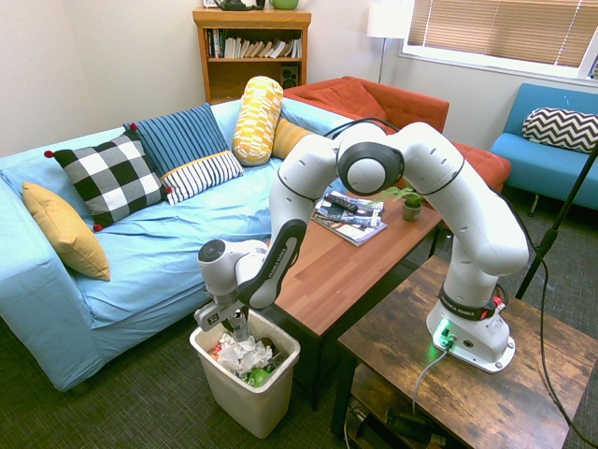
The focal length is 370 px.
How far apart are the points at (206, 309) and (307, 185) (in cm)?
45.0
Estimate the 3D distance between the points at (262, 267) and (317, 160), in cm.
27.0
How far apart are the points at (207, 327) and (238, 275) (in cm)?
21.4
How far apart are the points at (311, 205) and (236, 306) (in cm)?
41.0
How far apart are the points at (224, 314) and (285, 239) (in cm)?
35.8
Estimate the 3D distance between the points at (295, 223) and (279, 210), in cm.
4.3
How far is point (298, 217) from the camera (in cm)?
79.1
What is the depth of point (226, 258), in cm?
87.8
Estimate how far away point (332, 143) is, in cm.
76.2
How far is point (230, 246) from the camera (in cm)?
89.3
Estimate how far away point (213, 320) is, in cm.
99.9
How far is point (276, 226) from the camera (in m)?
0.799
